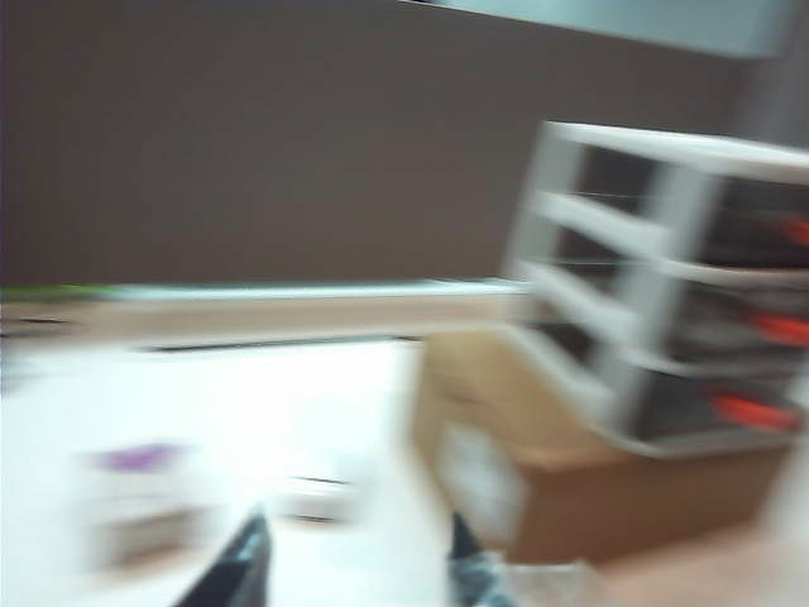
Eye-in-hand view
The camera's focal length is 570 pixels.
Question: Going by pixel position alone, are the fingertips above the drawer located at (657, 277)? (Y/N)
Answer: N

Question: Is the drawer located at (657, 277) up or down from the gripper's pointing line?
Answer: down

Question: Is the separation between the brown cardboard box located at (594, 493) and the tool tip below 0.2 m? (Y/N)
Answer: N

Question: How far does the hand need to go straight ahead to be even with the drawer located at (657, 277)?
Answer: 19.9 cm

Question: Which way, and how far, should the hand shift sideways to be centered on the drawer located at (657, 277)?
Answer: 13.0 cm to the right

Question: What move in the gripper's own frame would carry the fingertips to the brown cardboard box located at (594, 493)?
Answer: 10.7 cm to the right / 16.6 cm down / 16.4 cm forward

